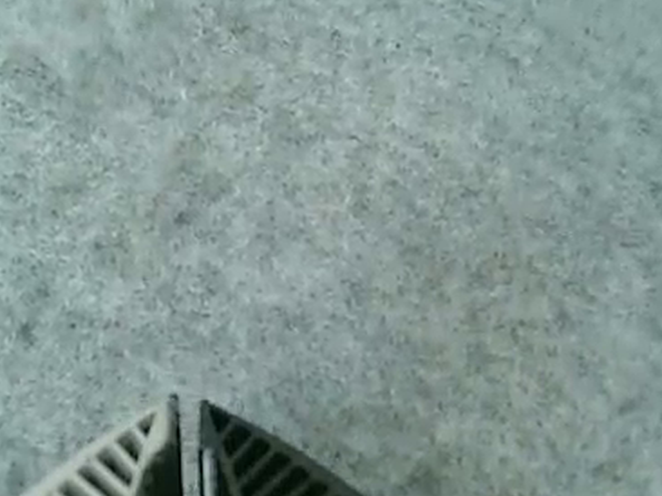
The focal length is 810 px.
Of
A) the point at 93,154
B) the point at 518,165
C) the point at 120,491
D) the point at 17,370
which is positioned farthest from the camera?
the point at 518,165

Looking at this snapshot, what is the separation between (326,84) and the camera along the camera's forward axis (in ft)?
0.711

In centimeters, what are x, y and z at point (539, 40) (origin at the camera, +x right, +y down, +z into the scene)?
(5.8, -5.7, 23.9)

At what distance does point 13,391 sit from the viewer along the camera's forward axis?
166mm

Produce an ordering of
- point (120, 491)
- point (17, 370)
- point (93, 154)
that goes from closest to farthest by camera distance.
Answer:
point (120, 491) → point (17, 370) → point (93, 154)

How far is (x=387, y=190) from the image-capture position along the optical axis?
8.21 inches

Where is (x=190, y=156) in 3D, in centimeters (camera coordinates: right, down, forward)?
(-3.4, -2.2, 19.9)

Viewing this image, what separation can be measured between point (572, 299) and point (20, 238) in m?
0.135

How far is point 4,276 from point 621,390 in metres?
0.149

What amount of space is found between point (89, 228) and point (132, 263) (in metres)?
0.013

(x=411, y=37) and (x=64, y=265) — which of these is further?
(x=411, y=37)

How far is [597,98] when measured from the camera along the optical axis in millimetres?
237

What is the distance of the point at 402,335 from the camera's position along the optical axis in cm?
19.4

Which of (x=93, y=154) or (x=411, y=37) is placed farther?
(x=411, y=37)

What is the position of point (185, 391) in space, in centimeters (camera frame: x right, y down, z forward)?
(-3.2, 3.2, 17.6)

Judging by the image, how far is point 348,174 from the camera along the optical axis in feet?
0.681

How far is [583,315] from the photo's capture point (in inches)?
8.26

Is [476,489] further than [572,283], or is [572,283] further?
[572,283]

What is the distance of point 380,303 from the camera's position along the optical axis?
19.6 cm

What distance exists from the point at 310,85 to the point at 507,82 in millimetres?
56

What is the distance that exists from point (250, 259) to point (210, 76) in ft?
0.165

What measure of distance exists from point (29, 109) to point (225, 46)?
0.052 meters

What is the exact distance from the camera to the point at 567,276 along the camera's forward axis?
8.38 inches
